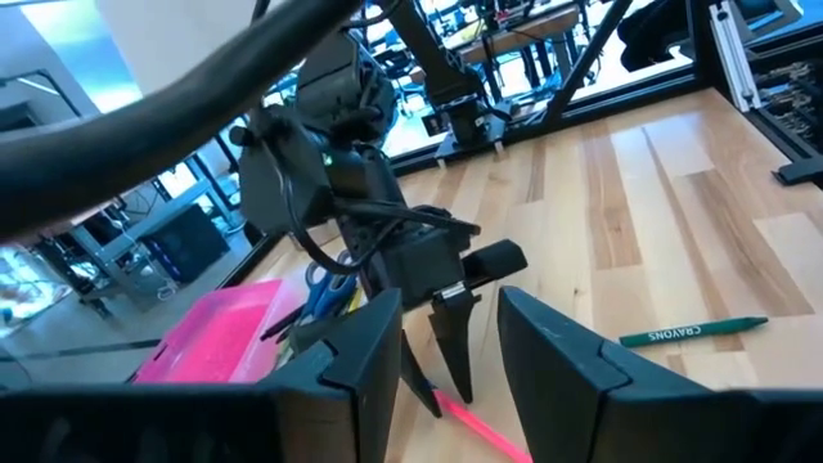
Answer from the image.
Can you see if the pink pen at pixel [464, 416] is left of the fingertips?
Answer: Nope.
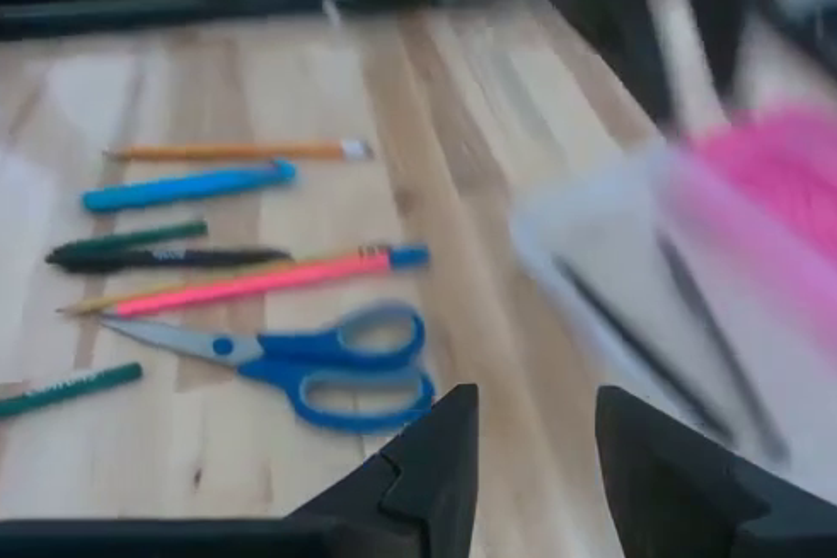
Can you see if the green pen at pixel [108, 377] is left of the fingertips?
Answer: Yep.
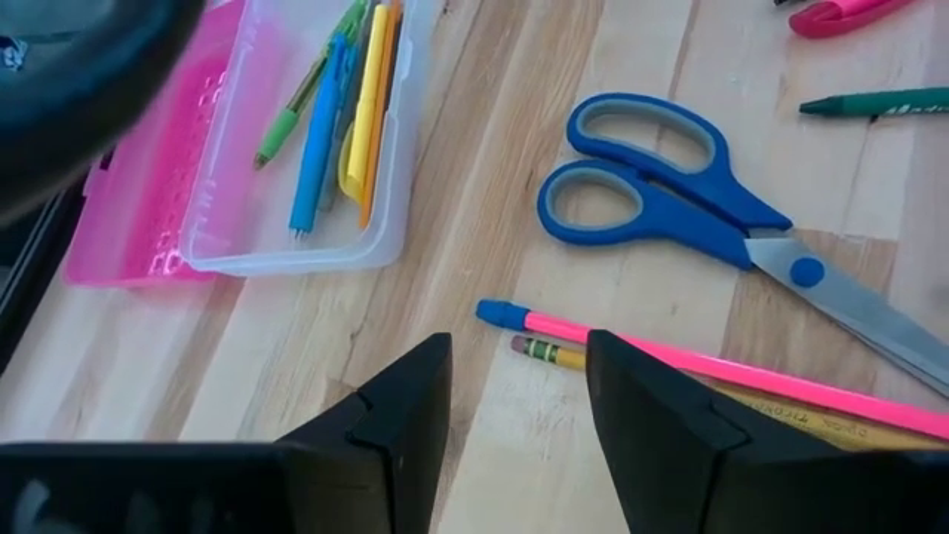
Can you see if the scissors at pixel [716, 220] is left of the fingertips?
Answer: Nope.
